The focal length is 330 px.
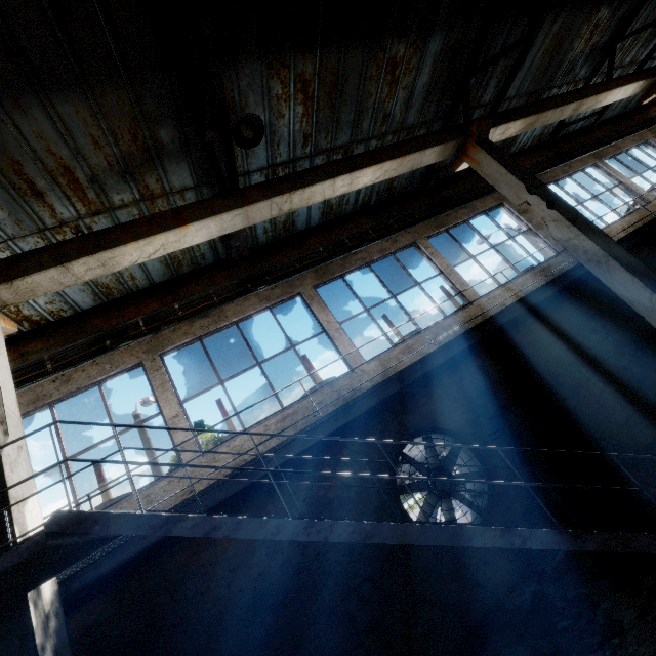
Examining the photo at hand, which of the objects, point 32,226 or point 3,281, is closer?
point 3,281

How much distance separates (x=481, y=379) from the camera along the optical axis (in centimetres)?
808

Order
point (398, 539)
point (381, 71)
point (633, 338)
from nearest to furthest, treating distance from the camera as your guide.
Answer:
point (398, 539)
point (381, 71)
point (633, 338)

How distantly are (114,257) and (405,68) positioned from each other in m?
7.36

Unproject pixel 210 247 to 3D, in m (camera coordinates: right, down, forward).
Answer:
(-3.02, -2.07, 8.43)

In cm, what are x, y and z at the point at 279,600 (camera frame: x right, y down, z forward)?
(-84, 468, 564)

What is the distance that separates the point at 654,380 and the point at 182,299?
12.4m

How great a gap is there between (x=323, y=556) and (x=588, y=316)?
947 centimetres

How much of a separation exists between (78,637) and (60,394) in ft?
13.8

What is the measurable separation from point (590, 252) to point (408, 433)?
5163mm

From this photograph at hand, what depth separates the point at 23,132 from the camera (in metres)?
4.81

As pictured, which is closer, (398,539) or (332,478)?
(398,539)

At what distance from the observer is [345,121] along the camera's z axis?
7676mm

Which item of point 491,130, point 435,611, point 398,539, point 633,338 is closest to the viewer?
point 398,539

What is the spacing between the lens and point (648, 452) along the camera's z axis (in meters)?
7.40

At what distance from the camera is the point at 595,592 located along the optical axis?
479 cm

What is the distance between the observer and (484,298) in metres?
9.31

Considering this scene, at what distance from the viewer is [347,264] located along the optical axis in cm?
936

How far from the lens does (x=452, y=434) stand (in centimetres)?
725

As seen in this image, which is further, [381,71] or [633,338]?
[633,338]

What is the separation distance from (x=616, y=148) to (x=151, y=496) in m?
20.7

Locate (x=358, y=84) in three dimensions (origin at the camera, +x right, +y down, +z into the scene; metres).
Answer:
(0.66, -5.28, 7.11)

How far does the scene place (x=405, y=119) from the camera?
8.62 metres
